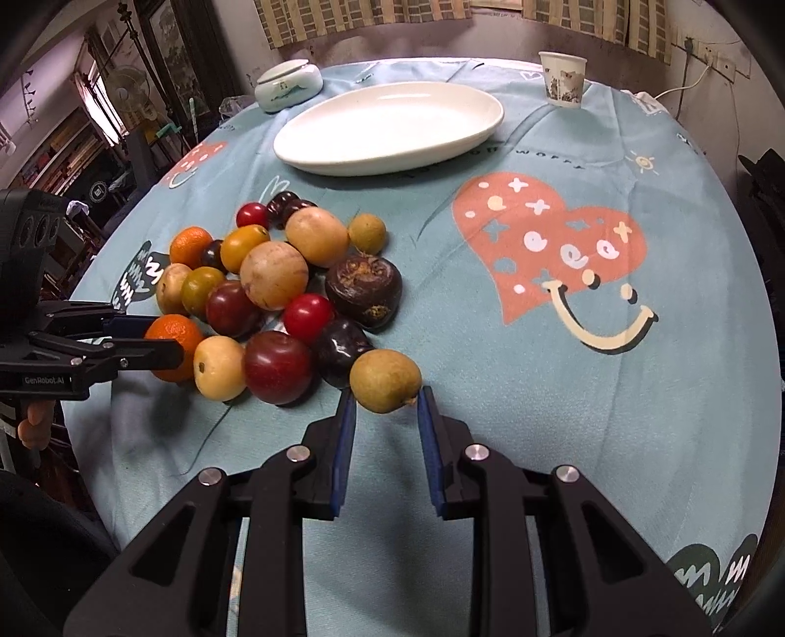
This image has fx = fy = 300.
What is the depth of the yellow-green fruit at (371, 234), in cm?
20.0
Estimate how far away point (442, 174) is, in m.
0.235
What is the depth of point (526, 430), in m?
0.129
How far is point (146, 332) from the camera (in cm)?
15.7
